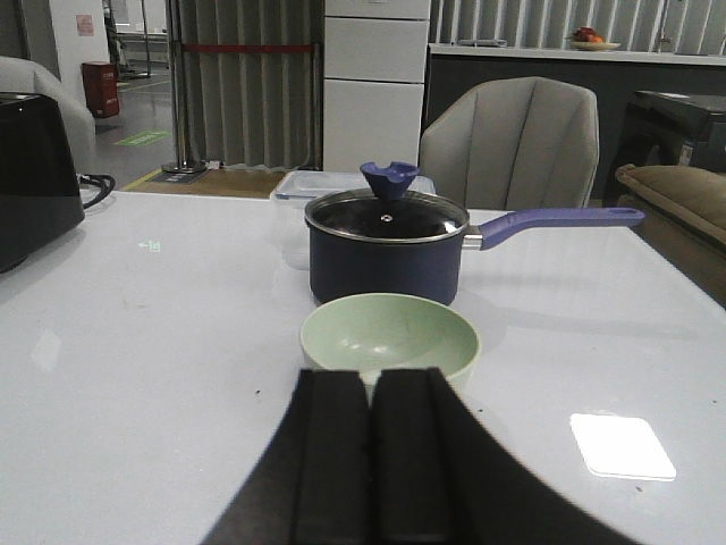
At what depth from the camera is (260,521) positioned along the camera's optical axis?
72mm

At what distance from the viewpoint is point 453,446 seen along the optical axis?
8.6cm

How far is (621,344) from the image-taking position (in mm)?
532

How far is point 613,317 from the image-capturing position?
0.58 m

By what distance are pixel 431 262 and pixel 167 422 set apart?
269 mm

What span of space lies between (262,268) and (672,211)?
3.804 feet

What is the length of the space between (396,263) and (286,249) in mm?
247

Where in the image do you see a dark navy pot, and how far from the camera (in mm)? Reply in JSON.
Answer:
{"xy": [383, 260], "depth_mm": 518}

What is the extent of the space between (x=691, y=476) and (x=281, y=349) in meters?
0.32

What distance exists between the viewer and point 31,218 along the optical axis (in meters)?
0.64

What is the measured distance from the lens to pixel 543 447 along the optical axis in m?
0.40

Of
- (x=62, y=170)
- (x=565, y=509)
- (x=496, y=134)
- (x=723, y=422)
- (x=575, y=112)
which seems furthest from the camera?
(x=496, y=134)

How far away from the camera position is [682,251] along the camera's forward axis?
133.2cm

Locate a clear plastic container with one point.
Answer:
[301,193]

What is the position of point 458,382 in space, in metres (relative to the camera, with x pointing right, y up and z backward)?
(0.067, -0.082, -0.374)

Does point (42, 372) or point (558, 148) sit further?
point (558, 148)

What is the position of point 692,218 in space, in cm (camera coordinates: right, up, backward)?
(77.8, 9.5, -131.5)

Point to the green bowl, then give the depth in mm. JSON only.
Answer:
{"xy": [389, 337], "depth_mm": 489}

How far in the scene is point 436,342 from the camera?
1.523ft

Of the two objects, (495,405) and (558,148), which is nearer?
(495,405)
